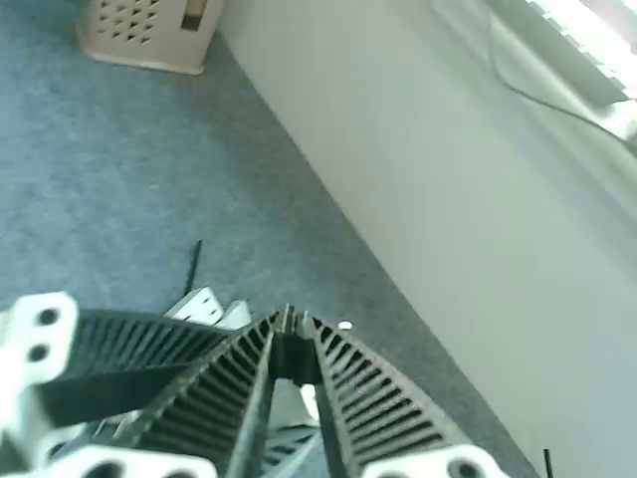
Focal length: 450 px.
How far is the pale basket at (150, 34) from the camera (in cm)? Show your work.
True size ≈ 14.7 cm
Edges: (79, 37), (212, 37)
Size in pixels = 212 - 79 = 133 px
Distance from the camera = focal length * true size / size in pixels = 450 * 14.7 / 133 = 49.7 cm
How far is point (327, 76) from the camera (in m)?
0.503
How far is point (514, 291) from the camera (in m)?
0.427
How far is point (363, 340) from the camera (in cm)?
44.8
